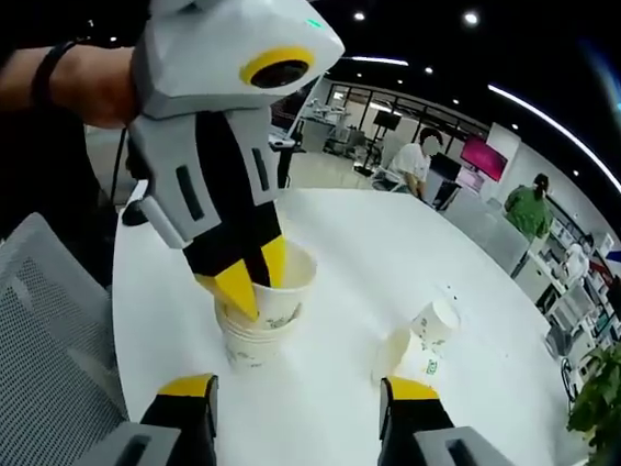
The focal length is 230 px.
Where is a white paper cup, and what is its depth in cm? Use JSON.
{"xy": [278, 303], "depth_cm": 14.9}
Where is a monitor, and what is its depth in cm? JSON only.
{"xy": [477, 152], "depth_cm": 180.3}
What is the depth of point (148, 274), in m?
0.295
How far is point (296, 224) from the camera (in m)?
0.498
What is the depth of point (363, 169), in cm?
413.0
